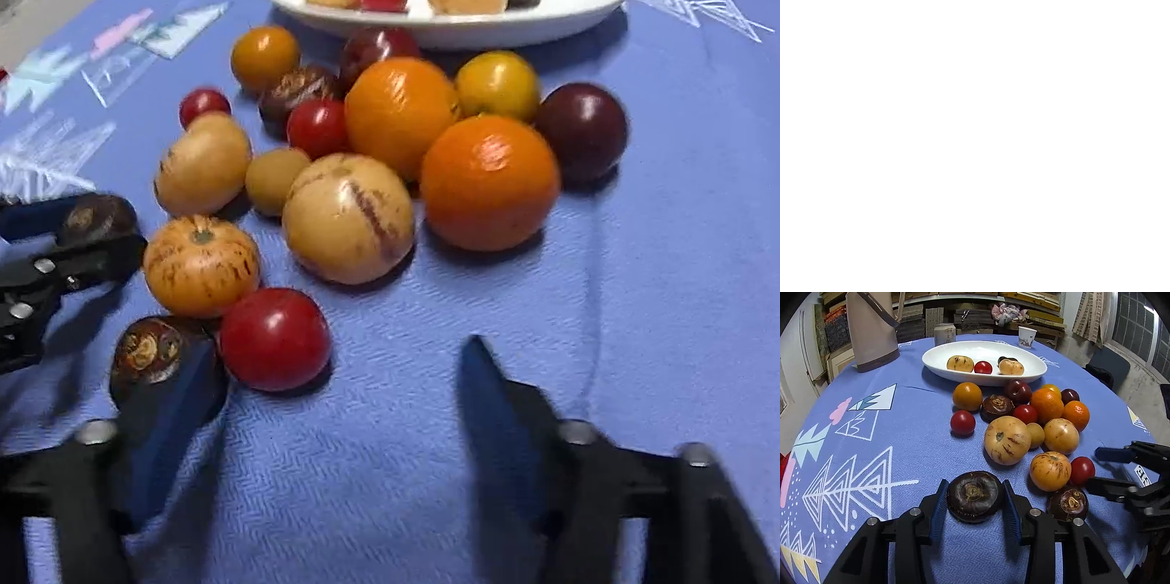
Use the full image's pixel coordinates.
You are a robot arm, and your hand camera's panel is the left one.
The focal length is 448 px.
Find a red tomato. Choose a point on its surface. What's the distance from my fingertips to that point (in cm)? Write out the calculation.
Where the fingertips would meet: pixel (338, 355), depth: about 12.9 cm
Red tomato: pixel (274, 340), depth: about 12.0 cm
Ahead = object depth - fingertip depth = 12.0 - 12.9 = -0.9 cm
Right of the fingertips: about -1.7 cm
Down from the fingertips: about -0.7 cm
Distance = sqrt(ahead^2 + right^2 + down^2) = sqrt((-0.9)^2 + (-1.7)^2 + (-0.7)^2) = 2.0 cm
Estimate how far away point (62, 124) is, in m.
0.289
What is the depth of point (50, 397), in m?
0.148
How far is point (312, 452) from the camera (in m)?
0.121
